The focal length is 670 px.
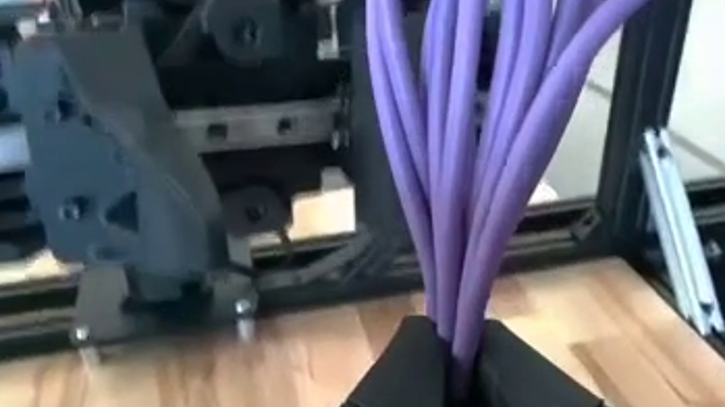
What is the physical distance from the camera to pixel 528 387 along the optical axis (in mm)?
78

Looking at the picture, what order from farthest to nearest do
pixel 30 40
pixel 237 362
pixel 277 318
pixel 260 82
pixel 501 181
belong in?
1. pixel 277 318
2. pixel 237 362
3. pixel 260 82
4. pixel 30 40
5. pixel 501 181

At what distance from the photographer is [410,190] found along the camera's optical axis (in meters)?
0.10

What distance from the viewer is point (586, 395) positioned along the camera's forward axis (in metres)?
0.08

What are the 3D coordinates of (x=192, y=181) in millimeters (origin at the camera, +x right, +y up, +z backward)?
(-32, 4, -130)

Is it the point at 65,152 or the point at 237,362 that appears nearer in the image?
the point at 65,152

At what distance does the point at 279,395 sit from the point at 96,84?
31.7 cm

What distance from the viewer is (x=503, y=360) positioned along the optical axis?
0.09m

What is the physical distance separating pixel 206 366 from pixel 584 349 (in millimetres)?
261

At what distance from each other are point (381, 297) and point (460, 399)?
0.43 metres

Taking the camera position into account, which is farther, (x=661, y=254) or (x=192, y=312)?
(x=661, y=254)

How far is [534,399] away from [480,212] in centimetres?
2.7

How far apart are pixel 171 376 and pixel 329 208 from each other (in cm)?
23.0

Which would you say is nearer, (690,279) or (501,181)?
(501,181)

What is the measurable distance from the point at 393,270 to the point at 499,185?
0.44m

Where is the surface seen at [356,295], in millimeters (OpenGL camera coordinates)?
(-4, -71, -516)

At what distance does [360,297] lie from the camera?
1.696 ft

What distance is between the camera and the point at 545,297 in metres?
0.51

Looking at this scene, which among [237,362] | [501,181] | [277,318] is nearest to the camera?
[501,181]

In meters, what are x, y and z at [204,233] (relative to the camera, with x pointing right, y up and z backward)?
(-0.028, -0.006, -0.123)

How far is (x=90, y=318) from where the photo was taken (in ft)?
1.54

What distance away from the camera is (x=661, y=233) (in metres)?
0.50

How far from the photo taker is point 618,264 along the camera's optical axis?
0.55 metres
